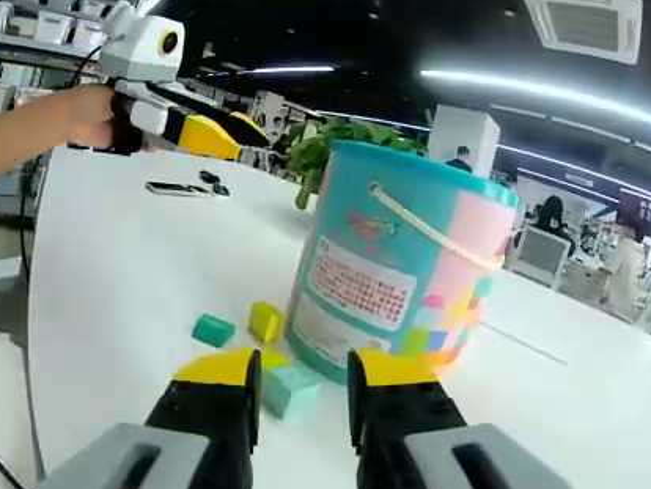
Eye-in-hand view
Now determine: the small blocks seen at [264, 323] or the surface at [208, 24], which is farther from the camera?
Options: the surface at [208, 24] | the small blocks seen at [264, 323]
the surface at [208, 24]
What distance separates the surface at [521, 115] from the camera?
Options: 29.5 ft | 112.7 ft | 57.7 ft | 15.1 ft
15.1 ft
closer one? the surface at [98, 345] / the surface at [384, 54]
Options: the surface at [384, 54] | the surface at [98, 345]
the surface at [98, 345]
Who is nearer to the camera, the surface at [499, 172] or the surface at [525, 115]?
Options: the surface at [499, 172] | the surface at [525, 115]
the surface at [525, 115]
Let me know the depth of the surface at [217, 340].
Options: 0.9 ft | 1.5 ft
0.9 ft
